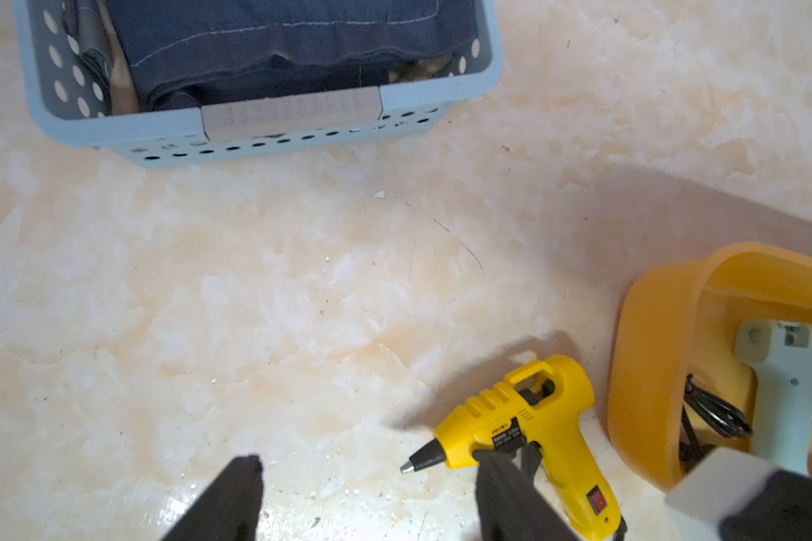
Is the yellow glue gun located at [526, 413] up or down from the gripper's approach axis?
down
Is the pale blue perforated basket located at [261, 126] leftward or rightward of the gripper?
left
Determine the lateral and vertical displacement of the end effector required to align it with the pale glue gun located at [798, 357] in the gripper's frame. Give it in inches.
right 11.9 in, down 3.5 in
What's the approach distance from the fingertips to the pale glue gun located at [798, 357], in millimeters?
147 mm
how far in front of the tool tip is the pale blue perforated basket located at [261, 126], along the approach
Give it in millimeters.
112 mm
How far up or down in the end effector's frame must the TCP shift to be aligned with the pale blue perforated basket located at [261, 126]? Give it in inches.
up 2.4 in
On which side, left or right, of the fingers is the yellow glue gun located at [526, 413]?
right
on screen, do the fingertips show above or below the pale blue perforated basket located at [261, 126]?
below
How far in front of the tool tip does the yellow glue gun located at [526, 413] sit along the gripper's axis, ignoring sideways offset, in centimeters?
11.0 cm
